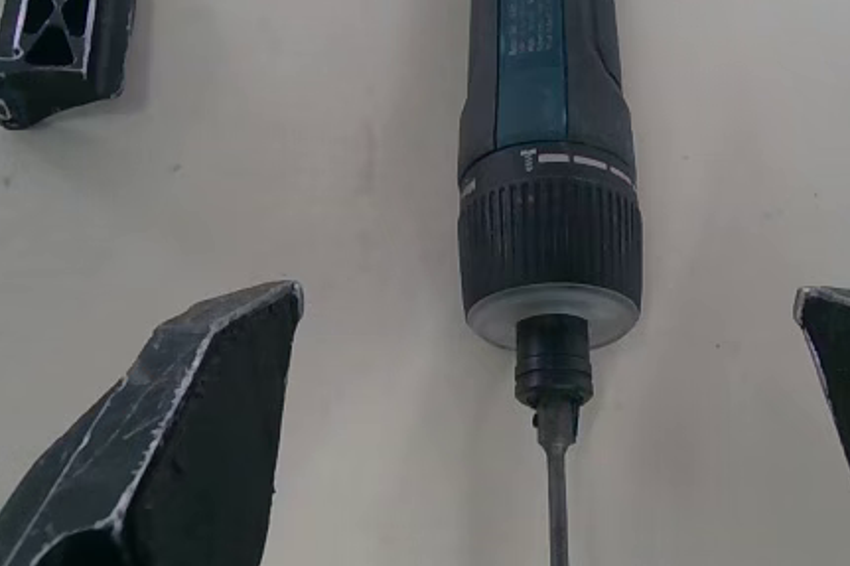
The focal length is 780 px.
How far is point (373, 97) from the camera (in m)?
0.19
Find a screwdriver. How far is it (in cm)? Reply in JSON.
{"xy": [547, 160], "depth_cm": 15.3}
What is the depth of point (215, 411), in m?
0.07
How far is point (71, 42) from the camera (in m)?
0.17
